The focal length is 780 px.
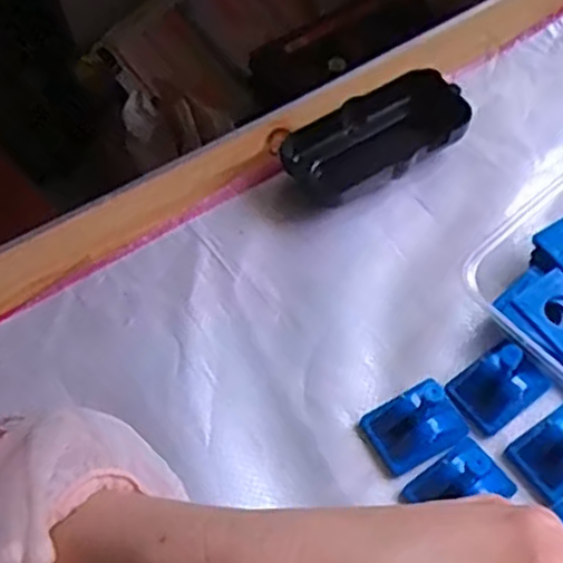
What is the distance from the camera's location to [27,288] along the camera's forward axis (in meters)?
0.428

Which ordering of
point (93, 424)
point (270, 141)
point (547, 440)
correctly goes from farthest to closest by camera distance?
1. point (270, 141)
2. point (547, 440)
3. point (93, 424)

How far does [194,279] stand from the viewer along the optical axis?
427mm

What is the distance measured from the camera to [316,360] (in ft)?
1.310

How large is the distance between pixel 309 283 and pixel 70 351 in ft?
0.436

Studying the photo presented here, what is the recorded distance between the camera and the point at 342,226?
17.52 inches

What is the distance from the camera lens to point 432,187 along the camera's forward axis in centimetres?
45.6

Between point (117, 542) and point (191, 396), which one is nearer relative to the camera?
point (117, 542)

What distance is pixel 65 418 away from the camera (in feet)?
0.854

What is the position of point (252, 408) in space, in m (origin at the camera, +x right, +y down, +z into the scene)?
(-0.015, 0.064, 0.385)

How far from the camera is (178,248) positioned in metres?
0.438

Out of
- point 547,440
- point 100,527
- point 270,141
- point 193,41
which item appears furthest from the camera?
point 193,41

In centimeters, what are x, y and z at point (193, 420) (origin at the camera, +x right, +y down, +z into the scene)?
(-4.4, 6.9, 38.1)

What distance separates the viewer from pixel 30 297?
426mm

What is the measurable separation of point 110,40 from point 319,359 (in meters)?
0.868

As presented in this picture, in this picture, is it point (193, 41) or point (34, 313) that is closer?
point (34, 313)

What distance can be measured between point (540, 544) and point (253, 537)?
8.2 cm

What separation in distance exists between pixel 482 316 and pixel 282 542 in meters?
0.226

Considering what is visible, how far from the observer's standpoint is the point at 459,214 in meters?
0.450

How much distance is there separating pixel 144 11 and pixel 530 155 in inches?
32.91

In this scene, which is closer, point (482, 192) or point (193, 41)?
point (482, 192)

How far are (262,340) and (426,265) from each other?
0.332ft

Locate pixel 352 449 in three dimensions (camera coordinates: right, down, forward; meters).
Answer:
(0.035, 0.082, 0.374)
